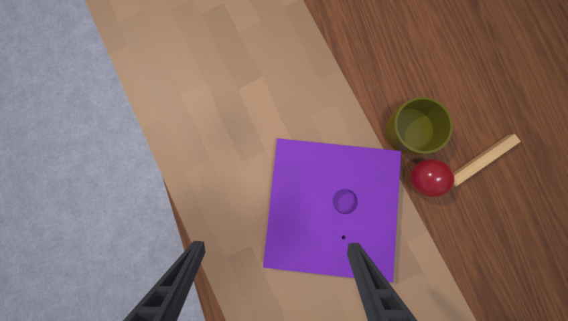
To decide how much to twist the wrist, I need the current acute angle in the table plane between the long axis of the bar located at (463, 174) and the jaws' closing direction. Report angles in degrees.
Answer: 34
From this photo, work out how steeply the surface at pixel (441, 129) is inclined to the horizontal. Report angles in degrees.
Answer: 86
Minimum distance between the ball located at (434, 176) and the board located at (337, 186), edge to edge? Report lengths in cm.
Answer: 1.2
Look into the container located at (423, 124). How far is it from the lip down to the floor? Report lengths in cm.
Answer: 2.7
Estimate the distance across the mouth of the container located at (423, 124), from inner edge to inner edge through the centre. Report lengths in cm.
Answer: 5.4
